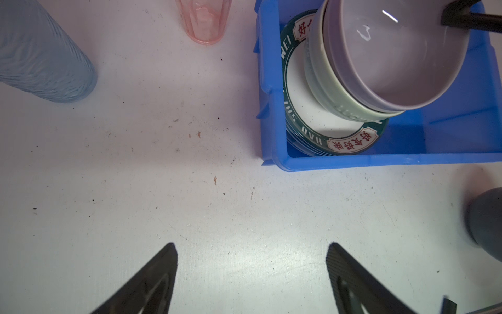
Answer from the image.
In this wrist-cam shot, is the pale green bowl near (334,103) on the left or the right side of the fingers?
Right
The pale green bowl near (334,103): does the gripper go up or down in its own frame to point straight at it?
Up
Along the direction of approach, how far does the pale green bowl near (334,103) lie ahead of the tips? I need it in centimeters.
~13.3 cm
